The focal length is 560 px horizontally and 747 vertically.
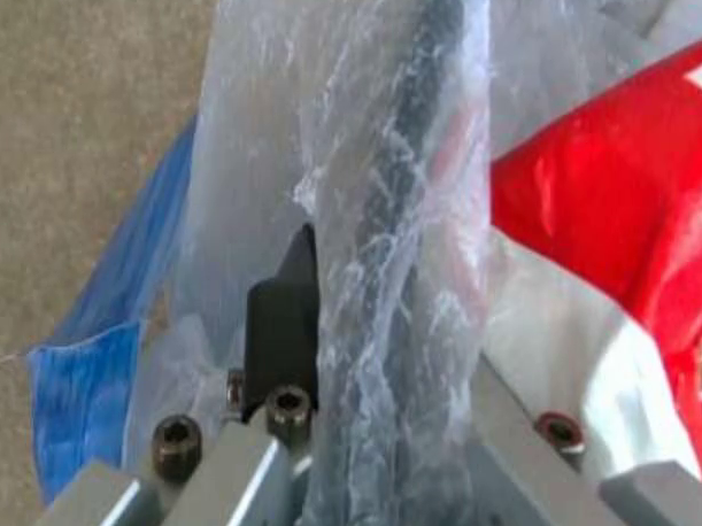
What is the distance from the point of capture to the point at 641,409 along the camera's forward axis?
0.114 metres

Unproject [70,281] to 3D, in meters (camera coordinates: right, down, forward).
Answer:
(-0.183, 0.009, 0.344)

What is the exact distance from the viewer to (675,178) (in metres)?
0.140

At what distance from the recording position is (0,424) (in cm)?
32.1

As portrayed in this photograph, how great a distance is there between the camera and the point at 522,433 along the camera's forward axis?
9.6 cm

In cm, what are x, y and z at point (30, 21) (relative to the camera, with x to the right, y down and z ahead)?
(-21.8, -12.4, 35.6)

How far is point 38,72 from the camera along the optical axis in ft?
1.161

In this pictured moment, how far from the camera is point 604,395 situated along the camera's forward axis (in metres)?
0.114

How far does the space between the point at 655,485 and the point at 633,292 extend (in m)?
0.053

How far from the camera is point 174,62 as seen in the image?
382 millimetres

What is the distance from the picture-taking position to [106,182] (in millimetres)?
358

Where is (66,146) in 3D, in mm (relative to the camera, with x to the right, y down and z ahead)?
(-191, -59, 353)

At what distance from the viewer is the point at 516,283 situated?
5.07 inches
